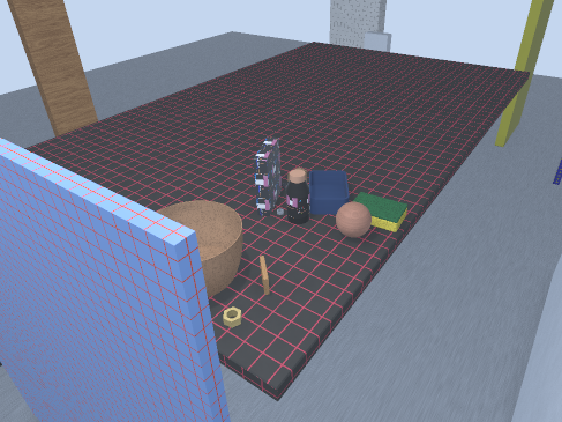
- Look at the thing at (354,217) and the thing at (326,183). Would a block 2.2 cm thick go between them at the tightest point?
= Yes.
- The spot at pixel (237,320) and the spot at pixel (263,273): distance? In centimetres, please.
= 8.6
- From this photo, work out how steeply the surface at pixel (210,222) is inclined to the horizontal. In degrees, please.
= 80
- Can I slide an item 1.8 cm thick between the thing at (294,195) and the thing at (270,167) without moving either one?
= Yes.
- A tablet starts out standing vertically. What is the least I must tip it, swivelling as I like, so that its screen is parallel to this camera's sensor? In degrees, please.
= 34
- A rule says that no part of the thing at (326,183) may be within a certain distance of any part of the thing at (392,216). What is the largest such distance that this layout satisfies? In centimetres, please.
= 0.8
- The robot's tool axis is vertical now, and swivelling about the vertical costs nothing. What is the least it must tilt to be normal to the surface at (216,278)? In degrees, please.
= 79
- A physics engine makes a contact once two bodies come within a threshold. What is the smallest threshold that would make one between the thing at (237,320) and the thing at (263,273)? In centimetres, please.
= 5.4
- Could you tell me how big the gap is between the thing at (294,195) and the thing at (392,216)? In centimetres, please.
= 7.7
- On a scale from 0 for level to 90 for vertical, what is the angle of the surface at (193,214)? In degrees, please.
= 85
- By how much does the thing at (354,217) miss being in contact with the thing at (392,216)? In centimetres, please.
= 0.8
